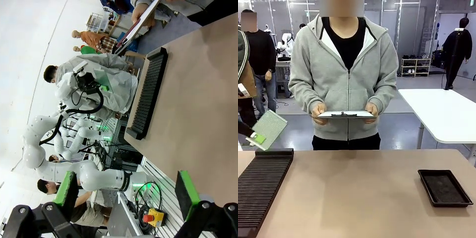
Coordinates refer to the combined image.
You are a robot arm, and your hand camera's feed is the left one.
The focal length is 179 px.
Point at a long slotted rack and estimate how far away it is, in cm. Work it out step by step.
Pixel: (147, 94)
Edges: (134, 138), (160, 47)
Size in the image = sqrt((160 - 134)**2 + (138 - 47)**2) = 95 px
Physical size ~ 47.7 cm
Depth = focal length * physical size / size in the image = 179 * 47.7 / 95 = 89.9 cm
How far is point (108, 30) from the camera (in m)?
4.56
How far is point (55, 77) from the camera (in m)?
1.63
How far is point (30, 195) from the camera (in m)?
3.23
